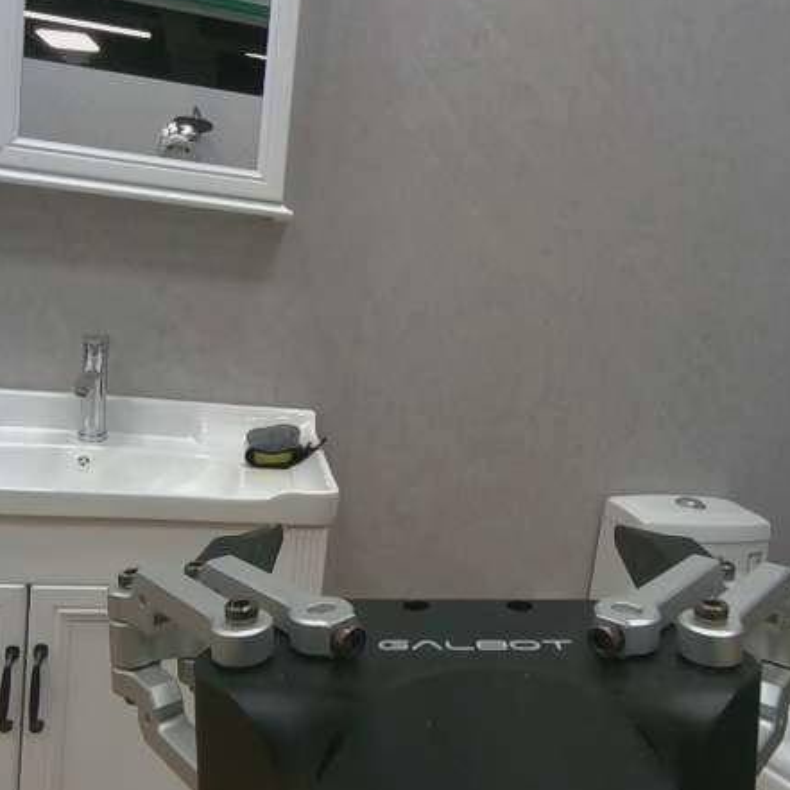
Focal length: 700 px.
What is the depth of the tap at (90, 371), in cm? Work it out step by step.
Physical size ≈ 19.5 cm
Edge pixels: (89, 441), (92, 334)
Size in pixels = √((92 - 89)² + (441 - 334)²) = 107 px
Depth = focal length · physical size / size in pixels = 700 · 19.5 / 107 = 127.6 cm
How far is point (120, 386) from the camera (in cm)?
131.8
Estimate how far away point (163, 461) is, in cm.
122.9
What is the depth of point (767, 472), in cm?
167.2
